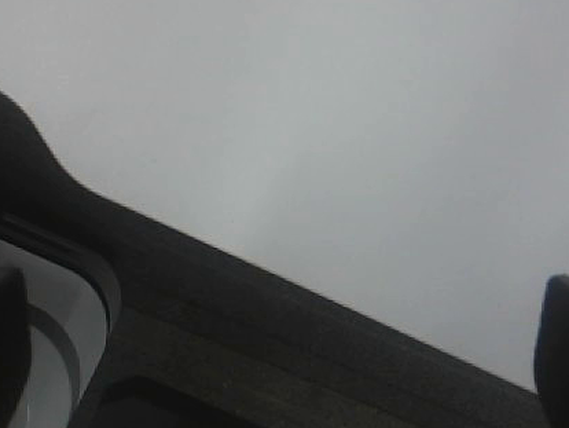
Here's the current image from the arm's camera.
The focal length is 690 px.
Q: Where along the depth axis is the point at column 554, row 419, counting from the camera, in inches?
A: 4.7 in
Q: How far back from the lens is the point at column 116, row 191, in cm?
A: 31.1 cm
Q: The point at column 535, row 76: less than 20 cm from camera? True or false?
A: false
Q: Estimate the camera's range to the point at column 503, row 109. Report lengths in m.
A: 0.329 m
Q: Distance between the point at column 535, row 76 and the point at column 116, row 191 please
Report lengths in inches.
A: 8.1 in
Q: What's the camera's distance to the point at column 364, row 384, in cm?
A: 130.9 cm
